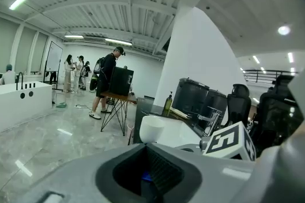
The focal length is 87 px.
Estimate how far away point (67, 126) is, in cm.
132.4
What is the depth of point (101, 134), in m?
1.504
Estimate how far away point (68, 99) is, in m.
2.447
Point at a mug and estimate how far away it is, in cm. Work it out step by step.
Location: (154, 127)
Edge pixels: (139, 129), (163, 129)
Size in the image = 163 − 139 = 24 px
Real size ≈ 8.1 cm
Depth = focal length × real size ÷ size in the image = 87 × 8.1 ÷ 24 = 29.4 cm
